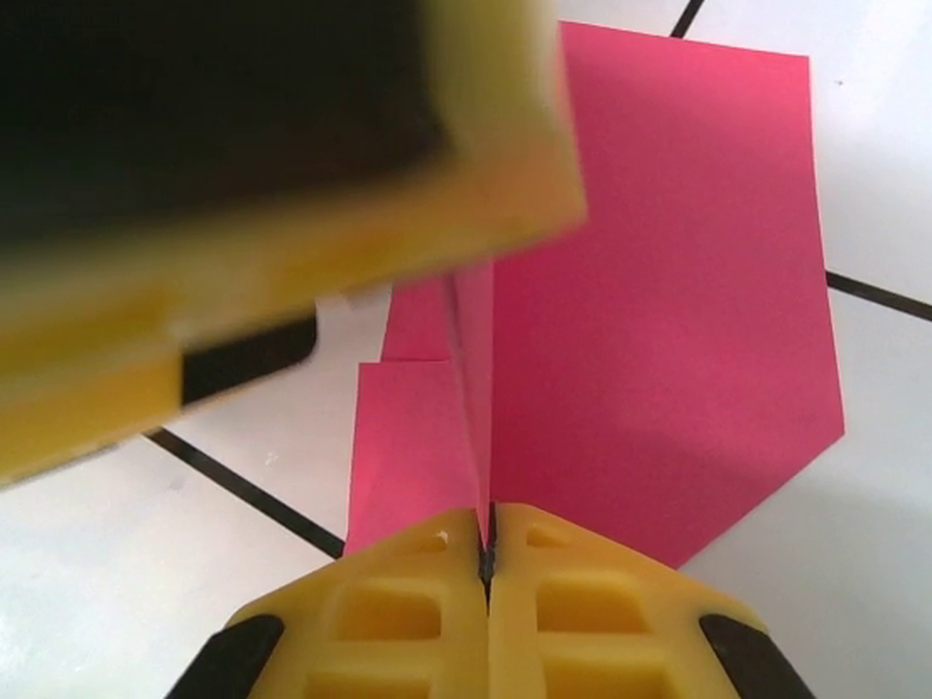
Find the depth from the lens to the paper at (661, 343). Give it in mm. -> In this image, the depth of the paper at (661, 343) is roughly 147 mm.
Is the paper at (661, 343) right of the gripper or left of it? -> To line up with the paper at (661, 343), the gripper must shift right.
